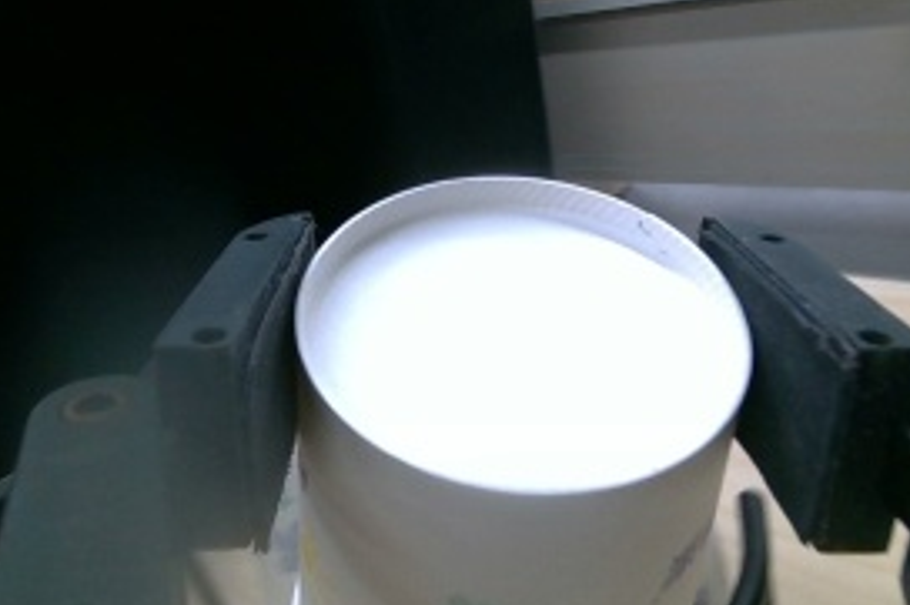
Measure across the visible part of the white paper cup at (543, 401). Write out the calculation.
Real size: about 4.7 cm
Edges: (302, 401), (741, 401)
Apparent size = 741 - 302 = 439 px
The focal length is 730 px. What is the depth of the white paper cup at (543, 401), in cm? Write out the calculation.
Distance from the camera = focal length * real size / apparent size = 730 * 4.7 / 439 = 7.8 cm
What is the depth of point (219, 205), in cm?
140.4
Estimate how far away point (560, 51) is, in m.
1.728
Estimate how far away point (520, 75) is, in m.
1.475
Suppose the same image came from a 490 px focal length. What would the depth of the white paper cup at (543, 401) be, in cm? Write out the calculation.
Distance from the camera = focal length * real size / apparent size = 490 * 4.7 / 439 = 5.2 cm
